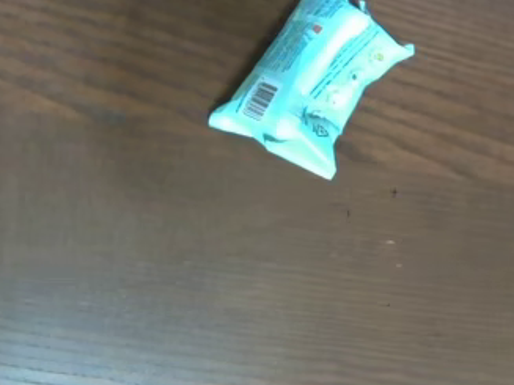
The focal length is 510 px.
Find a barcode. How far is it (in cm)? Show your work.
Position in the image: (260, 101)
Opposite edges: (251, 116), (269, 83)
Size in pixels = √((269 - 251)² + (116 - 83)²) = 38 px
Real size ≈ 2.2 cm
Depth = focal length · real size / size in pixels = 510 · 2.2 / 38 = 29.5 cm
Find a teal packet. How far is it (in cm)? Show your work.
Position in the image: (332, 52)
Opposite edges: (269, 149), (369, 14)
Size in pixels = √((369 - 269)² + (149 - 14)²) = 168 px
Real size ≈ 10.6 cm
Depth = focal length · real size / size in pixels = 510 · 10.6 / 168 = 32.2 cm
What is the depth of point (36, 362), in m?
0.31
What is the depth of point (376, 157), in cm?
36.1
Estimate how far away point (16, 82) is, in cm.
31.1
